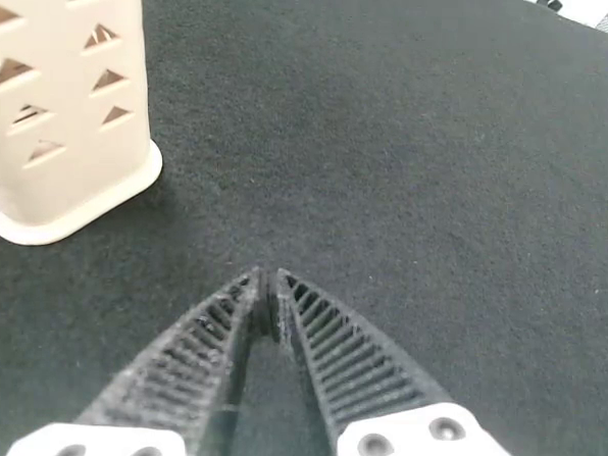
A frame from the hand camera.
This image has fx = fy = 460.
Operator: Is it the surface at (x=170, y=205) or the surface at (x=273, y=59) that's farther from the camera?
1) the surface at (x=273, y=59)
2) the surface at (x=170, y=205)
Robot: 1) the surface at (x=273, y=59)
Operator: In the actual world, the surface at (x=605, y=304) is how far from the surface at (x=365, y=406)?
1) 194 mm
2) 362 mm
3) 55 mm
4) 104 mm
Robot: 1) 194 mm
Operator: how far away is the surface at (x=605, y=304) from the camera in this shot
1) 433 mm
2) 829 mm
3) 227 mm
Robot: 3) 227 mm
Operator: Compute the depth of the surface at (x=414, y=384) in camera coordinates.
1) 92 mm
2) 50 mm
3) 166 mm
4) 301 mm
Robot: 1) 92 mm
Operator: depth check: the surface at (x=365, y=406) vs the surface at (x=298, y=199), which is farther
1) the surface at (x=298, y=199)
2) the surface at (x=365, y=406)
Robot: 1) the surface at (x=298, y=199)
